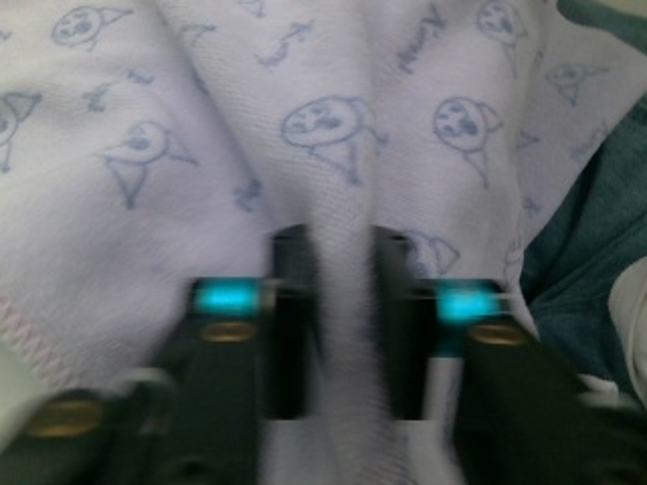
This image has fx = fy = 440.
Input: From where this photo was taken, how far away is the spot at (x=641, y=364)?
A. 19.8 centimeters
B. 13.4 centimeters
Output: A
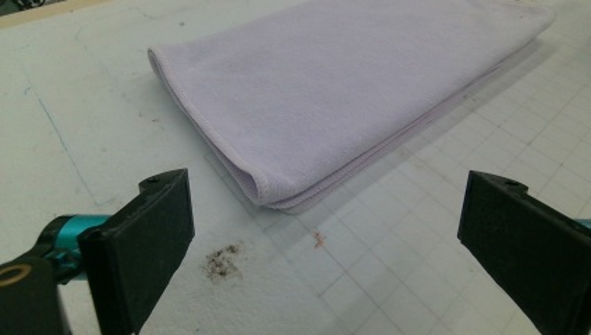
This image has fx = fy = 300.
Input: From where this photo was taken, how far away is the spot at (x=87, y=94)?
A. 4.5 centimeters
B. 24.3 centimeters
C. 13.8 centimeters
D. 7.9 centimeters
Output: B
